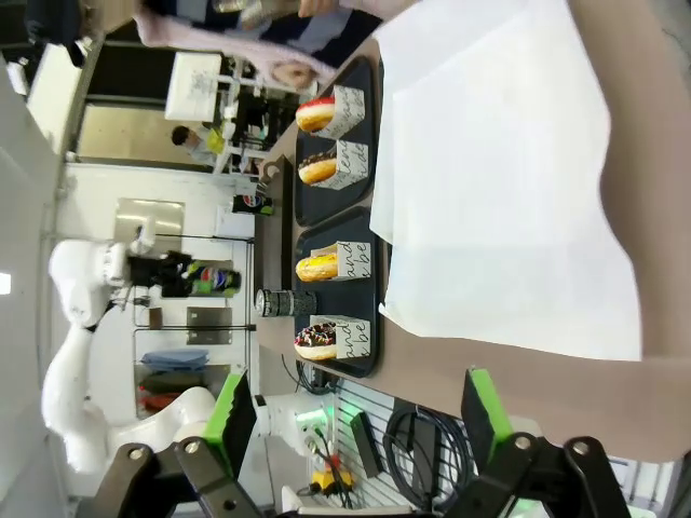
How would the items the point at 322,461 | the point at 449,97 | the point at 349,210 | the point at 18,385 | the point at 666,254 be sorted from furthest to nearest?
1. the point at 18,385
2. the point at 322,461
3. the point at 349,210
4. the point at 449,97
5. the point at 666,254

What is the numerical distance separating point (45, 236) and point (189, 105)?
195.8 centimetres

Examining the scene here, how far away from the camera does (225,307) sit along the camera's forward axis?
3557mm

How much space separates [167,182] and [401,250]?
11.718ft

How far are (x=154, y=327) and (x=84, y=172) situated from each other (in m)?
1.682

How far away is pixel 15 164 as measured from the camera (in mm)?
2208

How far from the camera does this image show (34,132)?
2389mm

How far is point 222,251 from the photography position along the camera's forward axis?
144.65 inches

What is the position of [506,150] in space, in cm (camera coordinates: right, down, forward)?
(15.3, -11.1, 32.8)

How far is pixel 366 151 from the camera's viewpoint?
1.906 ft

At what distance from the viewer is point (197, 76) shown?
2.271 metres

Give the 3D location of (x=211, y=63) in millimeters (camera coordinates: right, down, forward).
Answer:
(-863, -1397, 2297)

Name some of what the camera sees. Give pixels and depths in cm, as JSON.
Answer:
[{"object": "white paper", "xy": [497, 162], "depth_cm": 34.1}]

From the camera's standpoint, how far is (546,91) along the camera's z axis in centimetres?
27.7

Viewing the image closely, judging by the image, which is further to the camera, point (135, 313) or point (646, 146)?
point (135, 313)

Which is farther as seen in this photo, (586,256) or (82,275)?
(82,275)

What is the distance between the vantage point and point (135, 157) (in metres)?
3.385

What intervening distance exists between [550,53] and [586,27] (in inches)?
1.79
